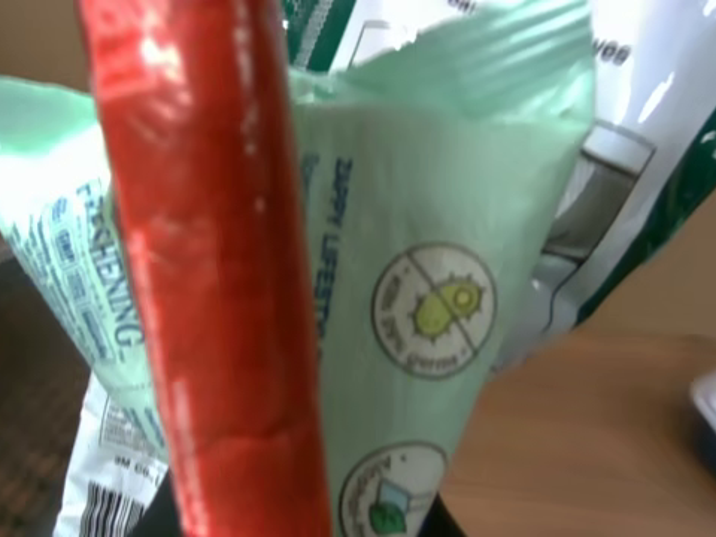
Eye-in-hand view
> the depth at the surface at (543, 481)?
54.8 cm
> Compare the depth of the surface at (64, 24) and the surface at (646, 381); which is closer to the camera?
The surface at (64, 24)
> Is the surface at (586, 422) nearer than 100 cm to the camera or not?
Yes
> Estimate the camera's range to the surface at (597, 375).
65.0 cm
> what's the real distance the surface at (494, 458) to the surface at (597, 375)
19.2 cm
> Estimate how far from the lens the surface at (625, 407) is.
61.8 cm
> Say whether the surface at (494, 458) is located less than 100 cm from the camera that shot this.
Yes
